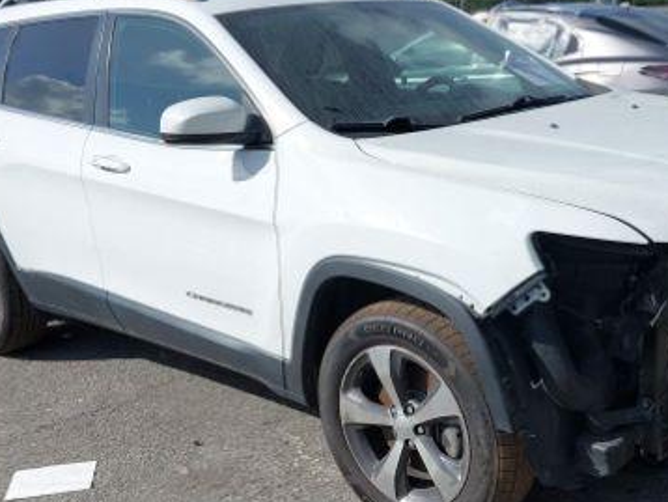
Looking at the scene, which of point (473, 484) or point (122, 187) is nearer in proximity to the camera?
point (473, 484)

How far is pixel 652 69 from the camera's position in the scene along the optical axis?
794cm

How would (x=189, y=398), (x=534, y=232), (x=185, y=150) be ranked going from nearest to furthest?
1. (x=534, y=232)
2. (x=185, y=150)
3. (x=189, y=398)

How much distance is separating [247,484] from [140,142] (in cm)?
141

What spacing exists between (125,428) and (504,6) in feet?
20.4

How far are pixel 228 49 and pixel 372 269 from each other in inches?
45.1

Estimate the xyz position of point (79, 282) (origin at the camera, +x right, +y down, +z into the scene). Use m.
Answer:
(-1.13, 0.14, 4.68)

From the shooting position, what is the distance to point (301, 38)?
4082 mm

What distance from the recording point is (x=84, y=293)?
466 cm

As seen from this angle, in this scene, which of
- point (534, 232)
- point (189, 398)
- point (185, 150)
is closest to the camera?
point (534, 232)

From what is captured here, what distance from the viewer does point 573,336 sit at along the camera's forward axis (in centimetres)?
307

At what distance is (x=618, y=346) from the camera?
303cm

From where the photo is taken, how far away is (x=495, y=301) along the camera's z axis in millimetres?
2920

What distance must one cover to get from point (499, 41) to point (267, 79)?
1409 mm

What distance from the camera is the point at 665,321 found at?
2992mm

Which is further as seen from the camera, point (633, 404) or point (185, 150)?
point (185, 150)

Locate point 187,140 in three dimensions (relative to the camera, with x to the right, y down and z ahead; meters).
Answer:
(-0.51, -0.39, 3.72)

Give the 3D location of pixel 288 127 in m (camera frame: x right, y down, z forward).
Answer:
(-0.16, -0.43, 3.65)

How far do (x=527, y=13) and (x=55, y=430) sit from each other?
5.91 m

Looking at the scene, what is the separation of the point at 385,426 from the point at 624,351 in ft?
2.74

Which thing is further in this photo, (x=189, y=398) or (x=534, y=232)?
(x=189, y=398)

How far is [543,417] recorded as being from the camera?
3.02m

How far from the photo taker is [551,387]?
297cm
